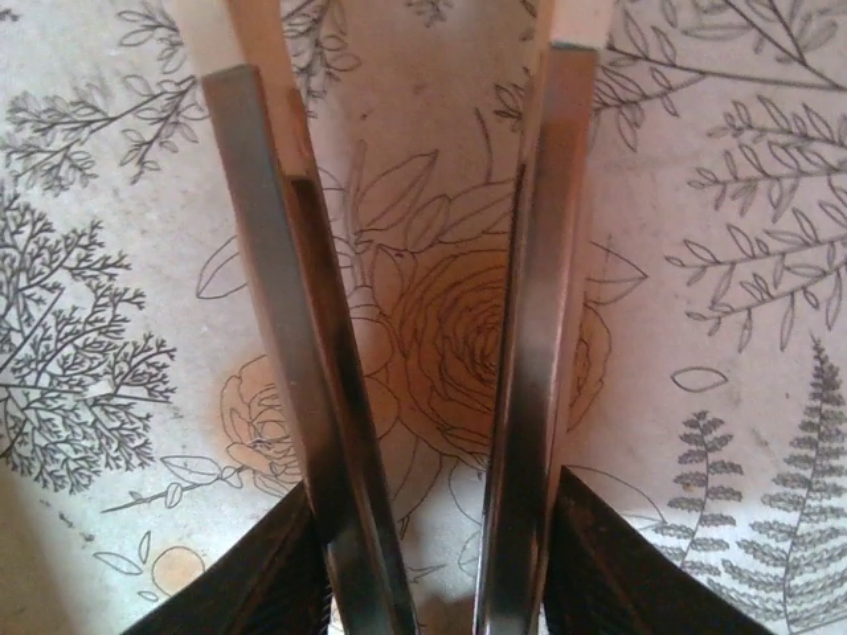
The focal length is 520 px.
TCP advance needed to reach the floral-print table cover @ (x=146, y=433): 8 mm
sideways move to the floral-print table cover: 57 mm to the left
